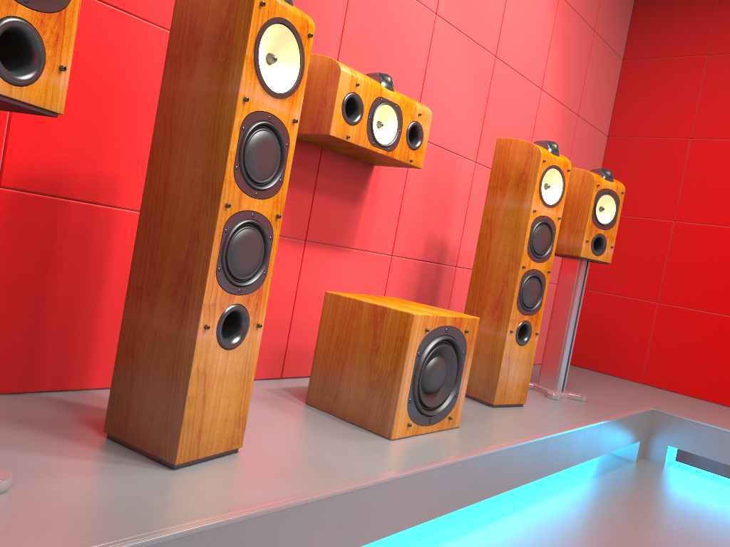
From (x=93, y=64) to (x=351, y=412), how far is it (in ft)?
3.81

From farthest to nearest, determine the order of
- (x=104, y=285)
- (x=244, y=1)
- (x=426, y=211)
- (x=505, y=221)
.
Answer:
(x=426, y=211)
(x=505, y=221)
(x=104, y=285)
(x=244, y=1)

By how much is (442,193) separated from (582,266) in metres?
0.72

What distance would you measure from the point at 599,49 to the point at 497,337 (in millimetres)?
2280

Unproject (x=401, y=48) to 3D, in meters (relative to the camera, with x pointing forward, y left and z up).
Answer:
(2.44, -0.14, 0.87)

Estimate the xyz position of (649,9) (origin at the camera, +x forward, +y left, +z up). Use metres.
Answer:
(3.99, -1.80, 1.67)

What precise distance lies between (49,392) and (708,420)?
281cm

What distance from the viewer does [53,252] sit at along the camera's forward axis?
1586 mm

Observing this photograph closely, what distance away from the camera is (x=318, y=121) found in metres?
1.95

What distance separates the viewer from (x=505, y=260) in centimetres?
244

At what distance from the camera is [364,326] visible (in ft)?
6.06

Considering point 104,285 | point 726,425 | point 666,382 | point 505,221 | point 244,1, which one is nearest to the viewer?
point 244,1

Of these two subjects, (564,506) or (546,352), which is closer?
(564,506)

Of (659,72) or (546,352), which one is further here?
(659,72)

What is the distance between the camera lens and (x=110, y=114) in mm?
1638

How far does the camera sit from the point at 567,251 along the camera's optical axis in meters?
2.85

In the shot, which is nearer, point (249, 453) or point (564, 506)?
point (249, 453)

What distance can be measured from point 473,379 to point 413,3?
1.49m

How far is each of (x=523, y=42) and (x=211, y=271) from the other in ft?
7.97

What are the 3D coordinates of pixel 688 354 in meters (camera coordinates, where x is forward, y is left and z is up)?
(3.68, -1.88, -0.47)

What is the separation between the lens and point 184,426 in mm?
1281

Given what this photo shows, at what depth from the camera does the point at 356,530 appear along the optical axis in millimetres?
1399

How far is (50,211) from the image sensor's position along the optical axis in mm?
1566
